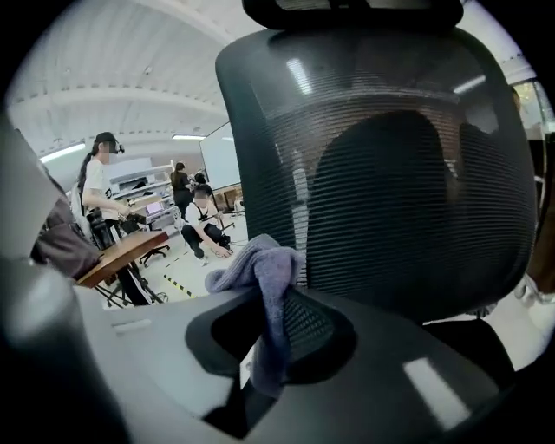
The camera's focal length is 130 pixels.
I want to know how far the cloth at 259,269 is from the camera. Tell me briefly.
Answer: Somewhere near 9 centimeters.
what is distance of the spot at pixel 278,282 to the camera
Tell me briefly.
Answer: Roughly 9 centimeters from the viewpoint.
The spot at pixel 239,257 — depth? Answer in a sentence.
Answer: It's 10 centimeters away.
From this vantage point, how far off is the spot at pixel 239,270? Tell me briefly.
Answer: Roughly 9 centimeters.
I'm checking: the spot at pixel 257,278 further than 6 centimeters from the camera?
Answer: yes
